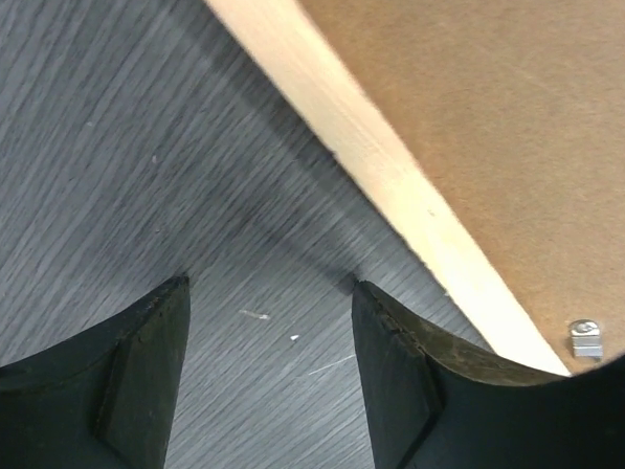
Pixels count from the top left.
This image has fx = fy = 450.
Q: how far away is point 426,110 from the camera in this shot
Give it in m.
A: approx. 0.127 m
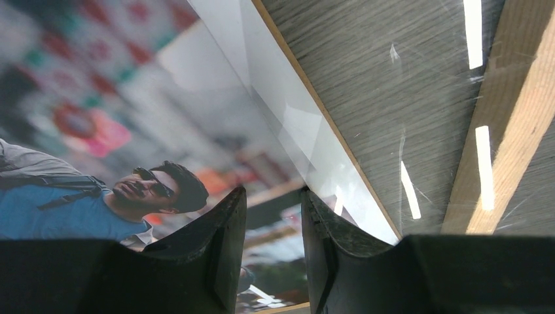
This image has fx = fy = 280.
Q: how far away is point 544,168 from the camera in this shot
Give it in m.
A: approx. 0.143 m
